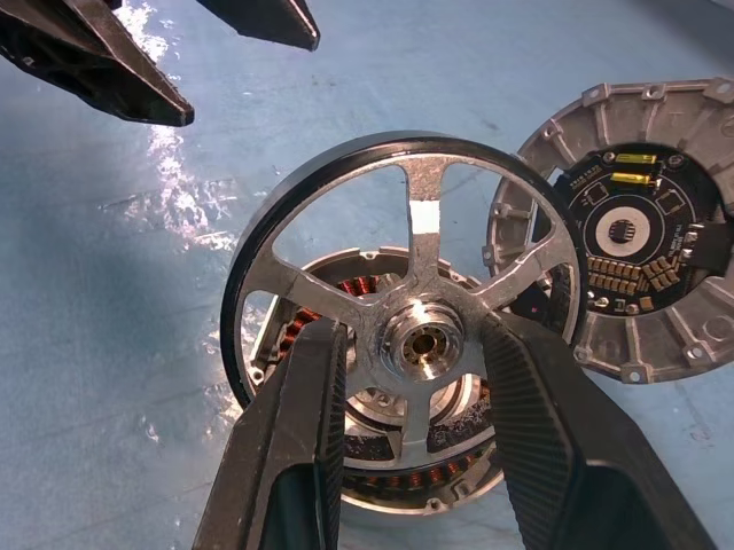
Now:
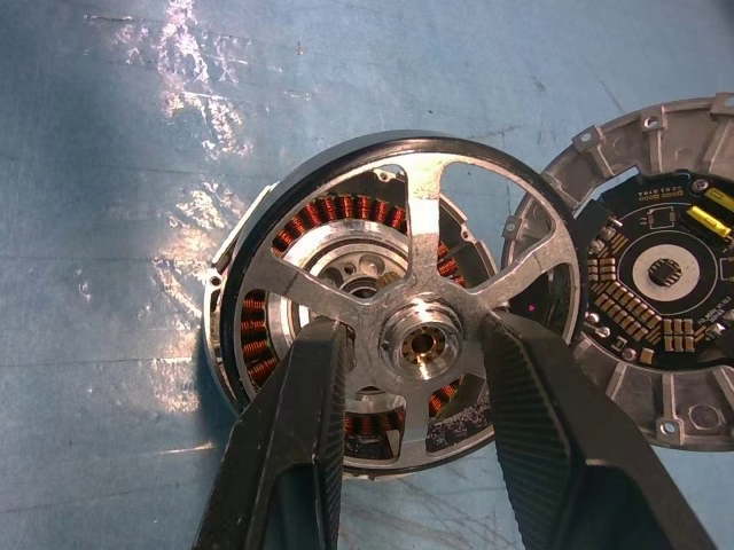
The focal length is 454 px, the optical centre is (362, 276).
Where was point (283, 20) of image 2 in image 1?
[253, 156]
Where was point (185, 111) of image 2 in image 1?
[195, 254]
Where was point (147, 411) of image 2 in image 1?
hidden
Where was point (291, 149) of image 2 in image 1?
[293, 254]
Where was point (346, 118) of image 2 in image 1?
[327, 211]
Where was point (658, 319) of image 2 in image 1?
[638, 269]
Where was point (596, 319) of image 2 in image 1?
[592, 294]
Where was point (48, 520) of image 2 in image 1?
out of view
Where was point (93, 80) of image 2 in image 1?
[121, 252]
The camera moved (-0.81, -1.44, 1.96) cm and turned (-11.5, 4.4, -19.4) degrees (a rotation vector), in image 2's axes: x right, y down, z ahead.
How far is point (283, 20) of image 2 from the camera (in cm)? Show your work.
Match in image 1: (253, 156)
Lens distortion: small
Without the rotation = (253, 156) rotated by (11.5, -4.4, 19.4) degrees = (273, 10)
Disparity in x = 273 − 283 = -10 px
Pixels from centre = 273 − 362 = -89 px
Depth = (focal length × move right − pixels from centre × move ahead) ÷ disparity = (454 × (-0.81) − (-89) × 1.96) ÷ (-10) = (-367.74 − (-174.44)) ÷ (-10) = -193.3 ÷ (-10) = 19.3 cm
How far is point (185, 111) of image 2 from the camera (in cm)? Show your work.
Match in image 1: (195, 254)
Lens distortion: small
Without the rotation = (195, 254) rotated by (11.5, -4.4, 19.4) degrees = (181, 94)
Disparity in y = 94 − 111 = -17 px
Pixels from centre = 94 − 276 = -182 px
Depth = (focal length × move down − pixels from centre × move ahead) ÷ disparity = (454 × (-1.44) − (-182) × 1.96) ÷ (-17) = (-653.76 − (-356.72)) ÷ (-17) = -297.04 ÷ (-17) = 17.5 cm
